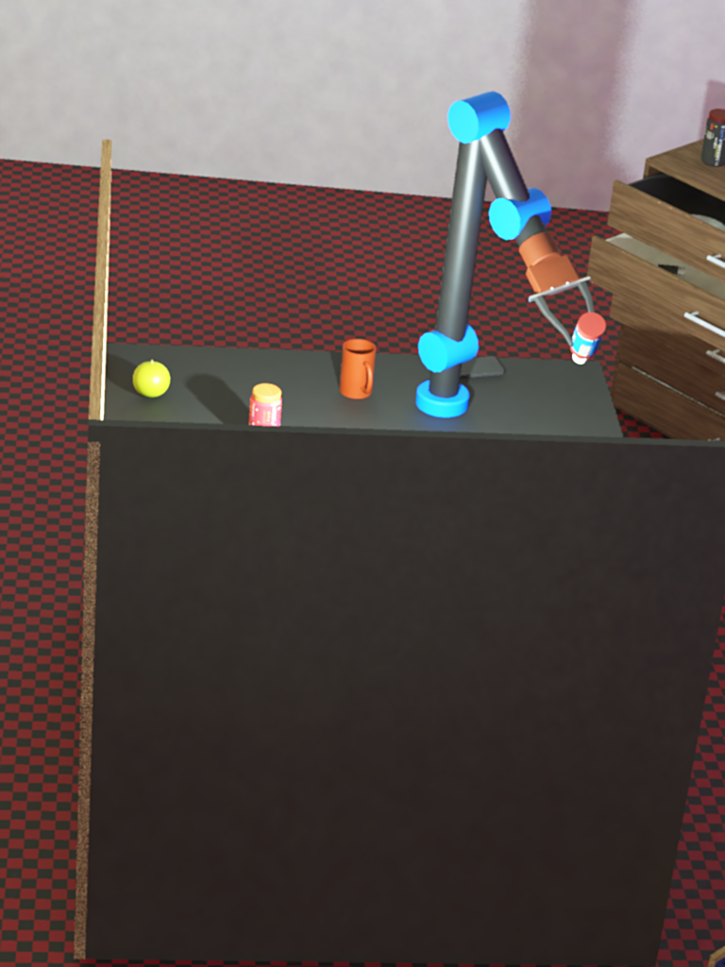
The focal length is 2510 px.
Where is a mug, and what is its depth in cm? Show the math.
Location: (357, 368)
Edge pixels: (354, 398), (360, 339)
Apparent size = sqrt((360 - 354)**2 + (398 - 339)**2) = 59 px
Physical size ~ 12.4 cm
Distance from the camera = focal length * physical size / apparent size = 2510 * 12.4 / 59 = 527.5 cm
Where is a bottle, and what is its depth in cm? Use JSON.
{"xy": [587, 336], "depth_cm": 481.8}
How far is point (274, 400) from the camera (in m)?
4.980
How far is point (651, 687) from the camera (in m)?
4.447
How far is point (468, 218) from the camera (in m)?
4.990
